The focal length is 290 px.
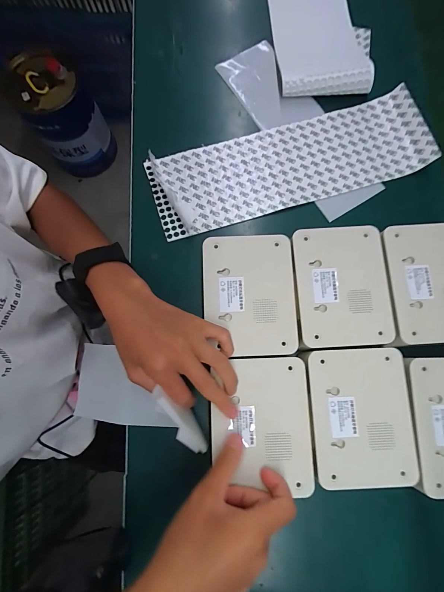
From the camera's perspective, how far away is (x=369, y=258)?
1.102 ft

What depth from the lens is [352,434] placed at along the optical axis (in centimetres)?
29.3

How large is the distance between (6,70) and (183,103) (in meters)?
0.843

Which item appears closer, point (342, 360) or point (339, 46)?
point (342, 360)

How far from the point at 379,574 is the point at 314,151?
0.534m

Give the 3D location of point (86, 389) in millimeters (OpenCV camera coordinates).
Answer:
(-176, 123, 382)

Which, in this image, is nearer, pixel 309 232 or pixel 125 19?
pixel 309 232

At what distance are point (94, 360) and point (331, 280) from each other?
318 mm

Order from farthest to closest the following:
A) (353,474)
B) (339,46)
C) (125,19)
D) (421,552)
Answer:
(125,19), (339,46), (421,552), (353,474)

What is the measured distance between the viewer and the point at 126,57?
97.3 cm

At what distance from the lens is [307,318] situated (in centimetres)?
32.4

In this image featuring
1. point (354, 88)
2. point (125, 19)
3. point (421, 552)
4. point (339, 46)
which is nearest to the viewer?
point (421, 552)

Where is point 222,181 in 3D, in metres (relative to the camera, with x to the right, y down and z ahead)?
(0.001, -0.158, 0.416)

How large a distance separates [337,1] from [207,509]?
69.2cm

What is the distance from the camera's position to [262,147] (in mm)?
423

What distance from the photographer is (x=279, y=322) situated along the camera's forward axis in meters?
0.324

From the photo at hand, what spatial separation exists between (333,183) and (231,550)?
429mm

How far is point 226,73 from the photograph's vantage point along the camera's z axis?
1.486 ft

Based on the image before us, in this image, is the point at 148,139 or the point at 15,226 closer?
the point at 15,226

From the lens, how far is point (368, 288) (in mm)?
328

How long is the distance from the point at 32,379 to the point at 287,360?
0.913ft

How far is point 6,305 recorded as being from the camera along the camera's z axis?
0.934 feet

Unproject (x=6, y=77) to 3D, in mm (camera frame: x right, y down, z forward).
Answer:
(-636, -642, 920)
